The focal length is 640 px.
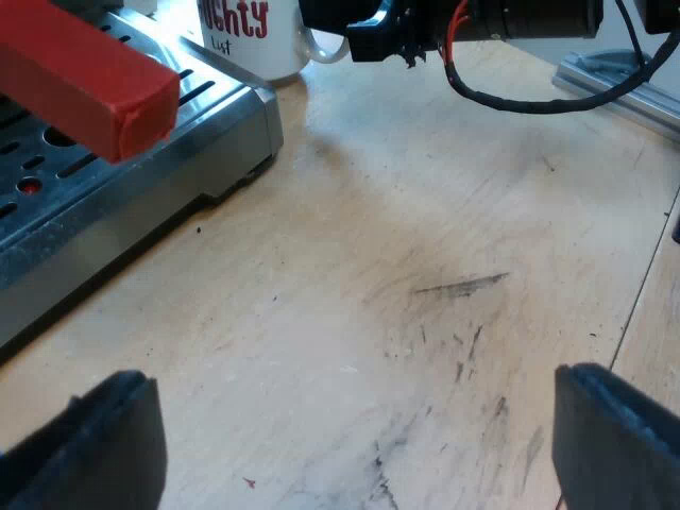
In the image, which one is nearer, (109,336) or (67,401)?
(67,401)

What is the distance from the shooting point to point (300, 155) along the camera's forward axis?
0.436 metres

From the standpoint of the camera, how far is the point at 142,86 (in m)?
0.134

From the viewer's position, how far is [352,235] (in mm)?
395

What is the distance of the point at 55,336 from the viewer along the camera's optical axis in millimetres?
308

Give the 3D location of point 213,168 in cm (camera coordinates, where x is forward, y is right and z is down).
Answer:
(36.1, -7.6, -5.7)

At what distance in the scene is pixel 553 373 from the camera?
0.353 metres

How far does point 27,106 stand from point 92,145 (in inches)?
0.79

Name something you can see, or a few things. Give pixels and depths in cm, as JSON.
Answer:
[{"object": "mug", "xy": [255, 32], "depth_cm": 43.3}]

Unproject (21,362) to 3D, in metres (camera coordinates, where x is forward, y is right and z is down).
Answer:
(0.295, -0.148, 0.042)

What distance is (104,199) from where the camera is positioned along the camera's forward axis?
0.303 m

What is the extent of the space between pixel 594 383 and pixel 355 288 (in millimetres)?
263

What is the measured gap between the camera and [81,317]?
31.7 cm

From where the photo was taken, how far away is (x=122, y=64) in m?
0.138

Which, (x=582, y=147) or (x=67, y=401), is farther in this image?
(x=582, y=147)

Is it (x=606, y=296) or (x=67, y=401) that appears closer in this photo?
(x=67, y=401)

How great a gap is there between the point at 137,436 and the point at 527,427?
0.848 ft

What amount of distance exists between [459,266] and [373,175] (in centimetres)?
9.1
